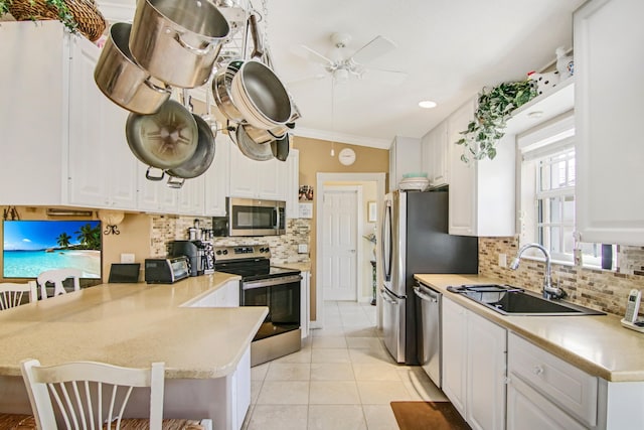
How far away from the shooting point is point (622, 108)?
138 cm

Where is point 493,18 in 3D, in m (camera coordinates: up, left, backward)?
(1.00, -0.88, -1.79)

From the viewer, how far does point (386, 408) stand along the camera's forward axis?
2533mm

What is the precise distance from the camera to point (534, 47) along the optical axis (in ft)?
6.69

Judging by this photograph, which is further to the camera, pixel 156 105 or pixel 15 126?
pixel 15 126

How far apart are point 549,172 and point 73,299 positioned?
10.6 ft

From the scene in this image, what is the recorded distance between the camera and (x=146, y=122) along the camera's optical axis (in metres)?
1.69

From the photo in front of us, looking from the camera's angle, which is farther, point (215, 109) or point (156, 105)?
point (215, 109)

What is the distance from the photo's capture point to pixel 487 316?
1921mm

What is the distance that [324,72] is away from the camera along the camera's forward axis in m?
2.44

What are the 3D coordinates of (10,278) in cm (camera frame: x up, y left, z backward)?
(-51, 248, -279)

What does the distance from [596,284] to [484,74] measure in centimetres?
150

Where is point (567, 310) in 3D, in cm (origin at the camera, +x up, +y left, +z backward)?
(-53, -135, -193)

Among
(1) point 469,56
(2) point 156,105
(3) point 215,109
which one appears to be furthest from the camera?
(3) point 215,109

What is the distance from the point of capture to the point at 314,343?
12.6 ft

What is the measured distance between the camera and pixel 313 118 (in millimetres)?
3861

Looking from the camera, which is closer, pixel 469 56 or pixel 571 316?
pixel 571 316

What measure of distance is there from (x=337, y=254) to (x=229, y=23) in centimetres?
517

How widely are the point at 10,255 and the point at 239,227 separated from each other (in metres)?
1.82

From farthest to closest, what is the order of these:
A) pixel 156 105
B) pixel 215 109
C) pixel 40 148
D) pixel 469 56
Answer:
pixel 215 109
pixel 469 56
pixel 40 148
pixel 156 105

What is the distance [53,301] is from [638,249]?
10.1ft

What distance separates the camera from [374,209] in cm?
611

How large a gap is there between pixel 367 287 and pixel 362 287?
92mm
